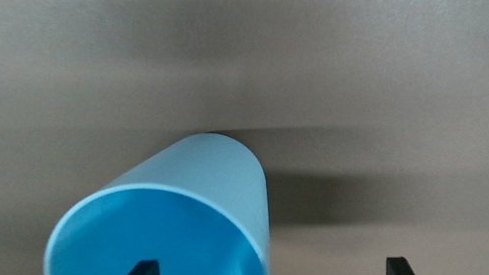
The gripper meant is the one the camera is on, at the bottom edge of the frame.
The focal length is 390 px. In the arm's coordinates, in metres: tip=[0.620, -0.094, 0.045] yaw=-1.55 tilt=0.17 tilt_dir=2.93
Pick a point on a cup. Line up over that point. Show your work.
Cup: pixel (188, 210)
Where the gripper would land: (274, 263)
Gap right in the image ≈ -0.053 m
Gap up in the image ≈ -0.003 m
Image right, in the arm's axes = (cos(yaw), sin(yaw)) = (cos(-1.55), sin(-1.55)) = (0.021, -1.000)
Image up, in the arm's axes = (-sin(yaw), cos(yaw)) = (1.000, 0.021)
Move = gap right × image right + gap up × image up = -0.053 × (0.021, -1.000) + (-0.003) × (1.000, 0.021) = (-0.004, 0.053) m
Goal = tip + move = (0.620, -0.094) + (-0.004, 0.053) = (0.616, -0.041) m
Length of the move = √((-0.004)² + 0.053²) = 0.053 m
Already lined up (within 0.02 m)? 0.053 ≥ 0.02, so no
